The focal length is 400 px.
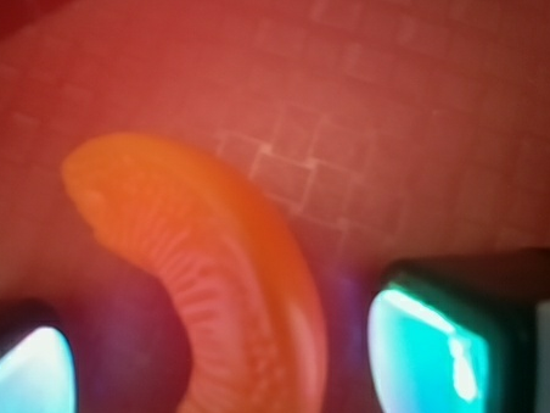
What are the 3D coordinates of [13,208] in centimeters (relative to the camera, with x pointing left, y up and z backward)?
(4.7, -0.1, -6.7)

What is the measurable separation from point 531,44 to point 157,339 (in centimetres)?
8.6

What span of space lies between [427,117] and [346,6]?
2.5 centimetres

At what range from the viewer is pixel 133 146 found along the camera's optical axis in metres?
0.060

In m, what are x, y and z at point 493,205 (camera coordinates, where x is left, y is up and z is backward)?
(-0.038, 0.000, -0.072)

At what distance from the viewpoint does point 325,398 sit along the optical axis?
6.8 centimetres

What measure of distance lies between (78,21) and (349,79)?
0.052 meters

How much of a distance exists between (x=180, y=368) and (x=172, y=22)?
6.2cm

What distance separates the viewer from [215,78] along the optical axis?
0.232 ft

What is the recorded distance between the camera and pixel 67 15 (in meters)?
0.070

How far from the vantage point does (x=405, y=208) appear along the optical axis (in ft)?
0.233

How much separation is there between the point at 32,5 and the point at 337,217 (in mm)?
69

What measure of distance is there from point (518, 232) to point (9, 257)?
0.294ft

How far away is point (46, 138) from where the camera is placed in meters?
0.068

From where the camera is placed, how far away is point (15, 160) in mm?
68

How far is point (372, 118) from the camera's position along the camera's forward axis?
0.236ft

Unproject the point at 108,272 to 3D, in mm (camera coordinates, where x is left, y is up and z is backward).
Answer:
(29, -12, -68)

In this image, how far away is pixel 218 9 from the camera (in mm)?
72
